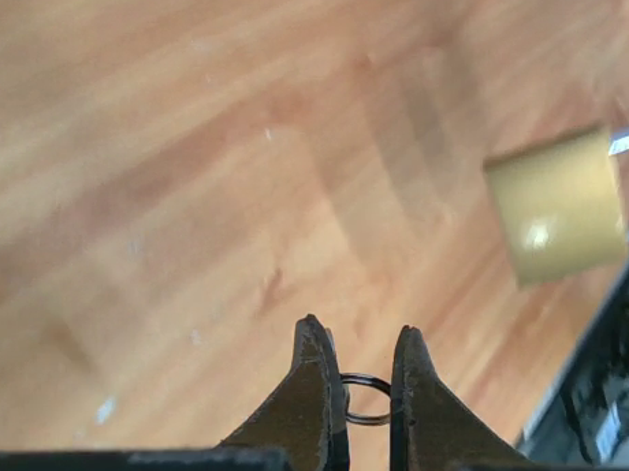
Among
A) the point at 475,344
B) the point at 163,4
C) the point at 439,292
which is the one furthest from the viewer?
the point at 475,344

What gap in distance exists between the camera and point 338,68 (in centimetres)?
25.8

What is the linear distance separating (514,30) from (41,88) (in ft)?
0.886

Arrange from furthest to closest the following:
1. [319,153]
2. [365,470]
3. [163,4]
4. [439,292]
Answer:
[439,292]
[365,470]
[319,153]
[163,4]

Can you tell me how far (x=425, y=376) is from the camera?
0.351ft

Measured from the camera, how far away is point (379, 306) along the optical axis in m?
0.280

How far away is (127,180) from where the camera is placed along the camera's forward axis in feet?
0.656

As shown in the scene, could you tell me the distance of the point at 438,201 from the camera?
0.305 meters

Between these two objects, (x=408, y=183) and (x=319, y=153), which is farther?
(x=408, y=183)

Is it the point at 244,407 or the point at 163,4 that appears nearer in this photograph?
the point at 163,4

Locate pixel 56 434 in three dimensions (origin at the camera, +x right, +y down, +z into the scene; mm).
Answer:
(-79, 62, 187)

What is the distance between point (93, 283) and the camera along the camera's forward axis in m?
0.194

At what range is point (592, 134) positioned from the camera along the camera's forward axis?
20.2 cm

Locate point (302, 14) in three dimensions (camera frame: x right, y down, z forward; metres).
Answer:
(-0.004, -0.089, 0.244)

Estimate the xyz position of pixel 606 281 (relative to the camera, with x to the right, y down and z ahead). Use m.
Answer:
(0.235, 0.037, 0.452)

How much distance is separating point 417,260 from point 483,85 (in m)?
0.111

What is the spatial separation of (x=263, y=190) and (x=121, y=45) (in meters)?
0.070

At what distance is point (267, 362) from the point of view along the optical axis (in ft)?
0.781

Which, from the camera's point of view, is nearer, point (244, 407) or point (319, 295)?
point (244, 407)

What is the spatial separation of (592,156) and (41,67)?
179mm

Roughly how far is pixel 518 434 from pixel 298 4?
29.4cm

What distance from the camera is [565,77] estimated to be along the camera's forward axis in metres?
0.390
